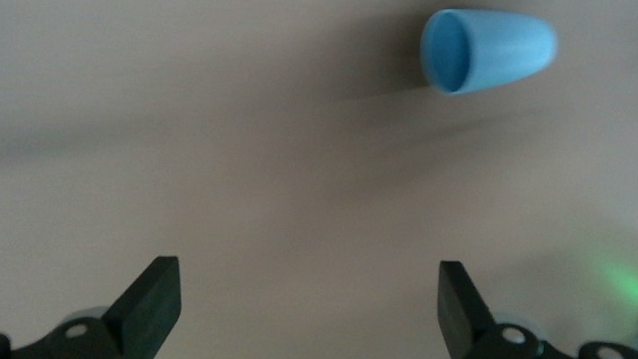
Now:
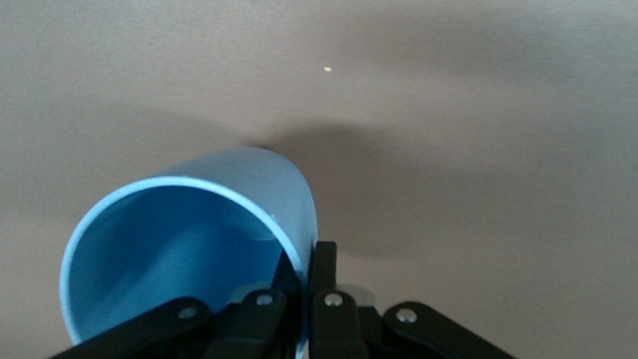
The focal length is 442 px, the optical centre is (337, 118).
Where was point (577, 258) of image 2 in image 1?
[99, 12]
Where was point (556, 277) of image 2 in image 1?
[91, 31]
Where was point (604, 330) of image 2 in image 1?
[150, 65]
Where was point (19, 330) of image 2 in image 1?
out of view
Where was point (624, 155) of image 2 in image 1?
out of view
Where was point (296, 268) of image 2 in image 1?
on the gripper
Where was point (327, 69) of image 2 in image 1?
out of view
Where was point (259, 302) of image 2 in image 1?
on the gripper
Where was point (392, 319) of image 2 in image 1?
on the gripper
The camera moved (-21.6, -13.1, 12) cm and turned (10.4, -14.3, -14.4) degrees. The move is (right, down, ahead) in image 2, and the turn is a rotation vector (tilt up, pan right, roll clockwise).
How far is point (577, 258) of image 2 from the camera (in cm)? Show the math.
Same point in image 1: (99, 12)
Lens distortion: small
Corrected for the turn = (99, 12) rotated by (-10.4, 14.3, 14.4) degrees = (251, 63)
Parallax in x = 251 - 577 = -326 px
Pixels from centre = 251 - 337 = -86 px
Depth = (focal length * move right - pixels from centre * move ahead) / parallax = (442 * (-21.6) - (-86) * 12) / (-326) = (-9547.2 - (-1032)) / (-326) = -8515.2 / (-326) = 26.1 cm
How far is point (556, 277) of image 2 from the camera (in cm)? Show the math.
Same point in image 1: (91, 31)
Lens distortion: small
Corrected for the turn = (91, 31) rotated by (-10.4, 14.3, 14.4) degrees = (240, 77)
Parallax in x = 240 - 556 = -316 px
Pixels from centre = 240 - 337 = -97 px
Depth = (focal length * move right - pixels from centre * move ahead) / parallax = (442 * (-21.6) - (-97) * 12) / (-316) = (-9547.2 - (-1164)) / (-316) = -8383.2 / (-316) = 26.5 cm
